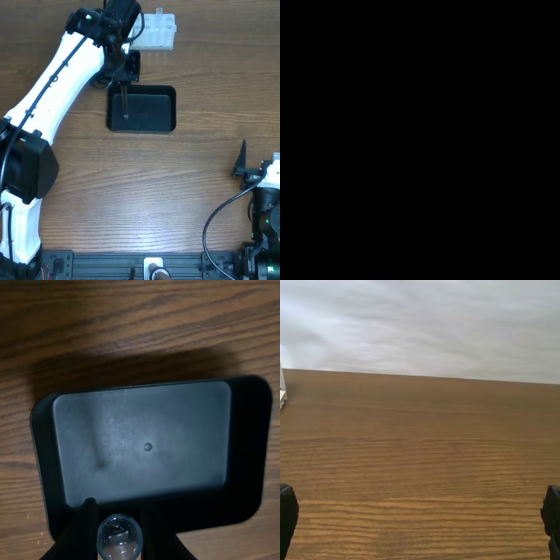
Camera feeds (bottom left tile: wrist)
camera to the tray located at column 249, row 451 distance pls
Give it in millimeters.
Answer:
223
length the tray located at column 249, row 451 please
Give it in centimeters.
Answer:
18.3
